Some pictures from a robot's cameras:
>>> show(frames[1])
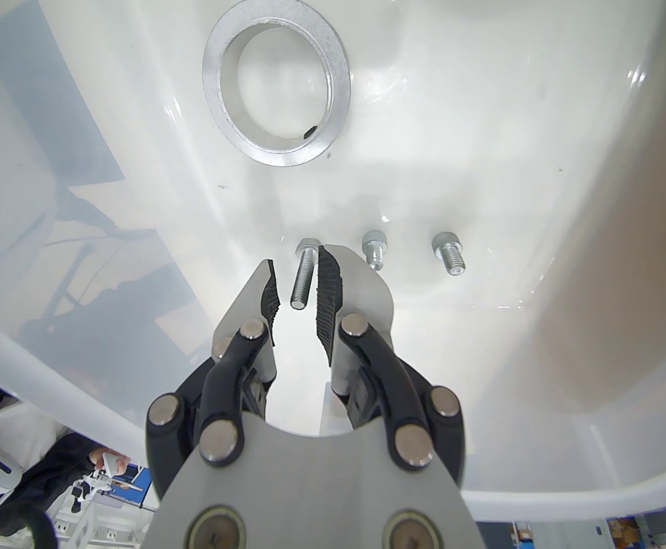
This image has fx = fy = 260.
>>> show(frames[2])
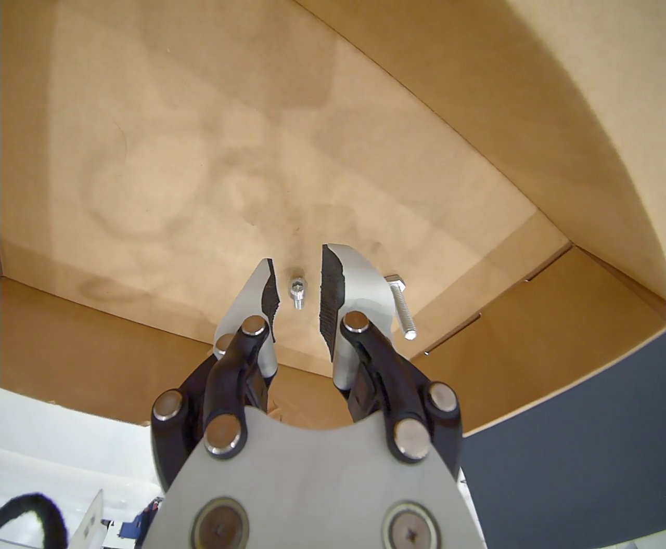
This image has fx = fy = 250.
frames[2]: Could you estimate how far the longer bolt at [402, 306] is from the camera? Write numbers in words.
Six inches
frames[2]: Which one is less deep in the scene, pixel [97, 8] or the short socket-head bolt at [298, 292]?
Pixel [97, 8]
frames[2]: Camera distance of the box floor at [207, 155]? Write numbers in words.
Four inches
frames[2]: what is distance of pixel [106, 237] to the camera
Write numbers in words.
Five inches
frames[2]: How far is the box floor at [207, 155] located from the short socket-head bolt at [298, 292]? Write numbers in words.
Three inches
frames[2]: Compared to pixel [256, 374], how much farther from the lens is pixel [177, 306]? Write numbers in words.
Four inches
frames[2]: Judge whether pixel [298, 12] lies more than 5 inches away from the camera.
No
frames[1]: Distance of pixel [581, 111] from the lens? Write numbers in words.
Three inches
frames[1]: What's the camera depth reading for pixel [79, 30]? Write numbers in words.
Three inches
